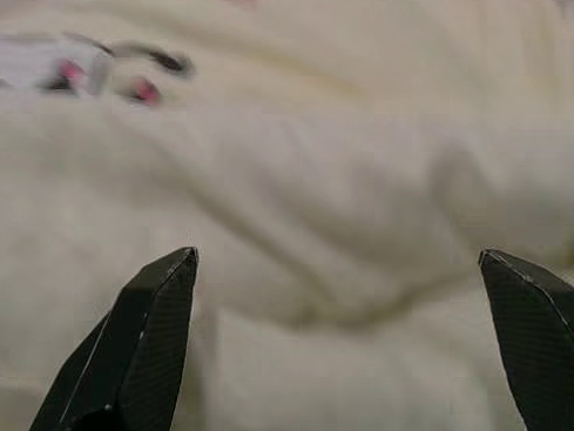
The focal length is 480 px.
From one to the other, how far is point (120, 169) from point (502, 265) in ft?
0.36

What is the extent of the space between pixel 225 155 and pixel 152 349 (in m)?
0.08

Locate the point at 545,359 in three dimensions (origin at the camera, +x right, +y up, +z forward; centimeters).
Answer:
(4.6, -2.6, 8.4)

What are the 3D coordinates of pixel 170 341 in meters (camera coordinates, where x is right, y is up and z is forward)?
(-0.022, -0.024, 0.092)

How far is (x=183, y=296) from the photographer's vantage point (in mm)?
101

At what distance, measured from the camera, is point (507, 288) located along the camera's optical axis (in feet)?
0.33

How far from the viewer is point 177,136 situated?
0.15 metres

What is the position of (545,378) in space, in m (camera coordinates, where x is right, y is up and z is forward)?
(0.046, -0.029, 0.084)

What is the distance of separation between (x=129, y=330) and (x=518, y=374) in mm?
75

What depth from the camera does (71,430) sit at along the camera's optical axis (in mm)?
66

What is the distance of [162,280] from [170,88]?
7.12 inches

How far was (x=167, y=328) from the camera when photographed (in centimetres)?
9.0

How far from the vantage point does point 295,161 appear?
0.482ft

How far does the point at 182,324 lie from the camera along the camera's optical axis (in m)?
0.10

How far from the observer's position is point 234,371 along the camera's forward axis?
126 mm

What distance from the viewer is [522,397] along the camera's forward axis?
9.2cm

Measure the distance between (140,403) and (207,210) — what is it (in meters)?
0.07
